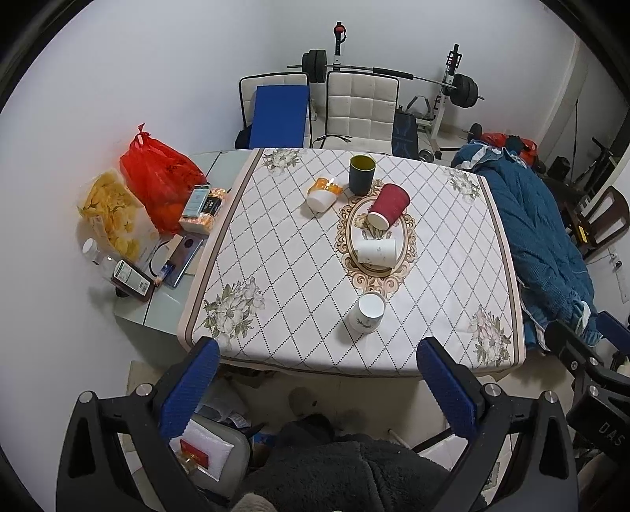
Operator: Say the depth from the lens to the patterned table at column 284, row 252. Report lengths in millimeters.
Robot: 604 mm.
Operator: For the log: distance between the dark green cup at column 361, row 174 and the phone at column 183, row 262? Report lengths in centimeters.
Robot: 53.8 cm.
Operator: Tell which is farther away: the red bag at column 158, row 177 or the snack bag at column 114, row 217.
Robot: The red bag.
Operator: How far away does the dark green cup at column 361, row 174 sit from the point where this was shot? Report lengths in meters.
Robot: 0.606 m.
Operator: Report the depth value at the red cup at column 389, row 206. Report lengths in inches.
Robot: 22.8 in.
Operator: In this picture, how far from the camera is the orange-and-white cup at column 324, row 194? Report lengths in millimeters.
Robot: 609 mm.
